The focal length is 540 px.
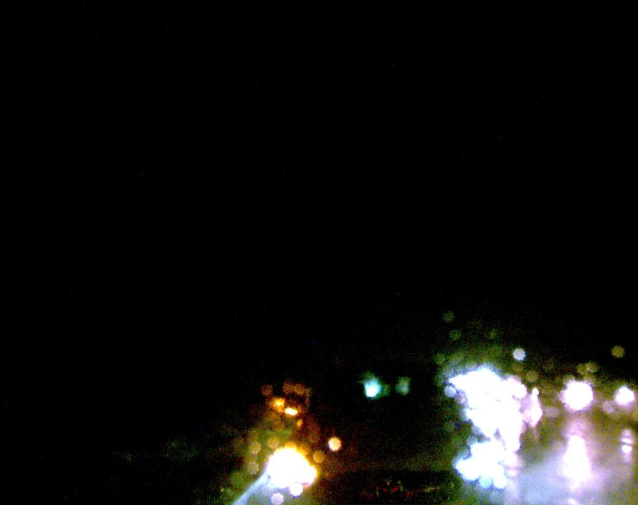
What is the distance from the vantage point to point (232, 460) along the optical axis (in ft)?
29.0

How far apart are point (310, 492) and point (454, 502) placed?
3.26 feet

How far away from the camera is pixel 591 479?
5.02 meters

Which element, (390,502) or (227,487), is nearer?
(390,502)

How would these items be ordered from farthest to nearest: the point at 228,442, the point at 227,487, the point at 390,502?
the point at 228,442 > the point at 227,487 > the point at 390,502

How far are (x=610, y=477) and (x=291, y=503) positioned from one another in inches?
125

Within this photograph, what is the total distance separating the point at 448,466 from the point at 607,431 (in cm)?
1312

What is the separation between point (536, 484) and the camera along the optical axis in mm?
6324

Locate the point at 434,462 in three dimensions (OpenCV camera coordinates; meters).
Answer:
(0.82, 1.51, 3.73)

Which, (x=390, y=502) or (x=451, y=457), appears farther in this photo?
(x=451, y=457)

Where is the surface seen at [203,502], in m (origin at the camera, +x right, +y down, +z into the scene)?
(-1.34, 2.79, 6.06)

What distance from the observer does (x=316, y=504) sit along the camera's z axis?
11.6 ft

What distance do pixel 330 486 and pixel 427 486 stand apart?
2.22ft

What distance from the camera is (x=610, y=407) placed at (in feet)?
46.5

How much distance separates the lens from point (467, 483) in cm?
357

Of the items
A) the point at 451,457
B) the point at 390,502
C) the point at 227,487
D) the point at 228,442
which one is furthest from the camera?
the point at 228,442

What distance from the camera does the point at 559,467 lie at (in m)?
5.57

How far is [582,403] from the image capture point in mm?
14400

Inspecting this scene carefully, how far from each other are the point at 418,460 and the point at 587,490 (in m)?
2.99

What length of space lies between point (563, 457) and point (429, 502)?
10.7 feet

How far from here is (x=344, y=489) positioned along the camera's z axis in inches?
139

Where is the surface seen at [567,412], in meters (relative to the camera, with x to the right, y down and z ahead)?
(7.44, 4.65, 14.91)
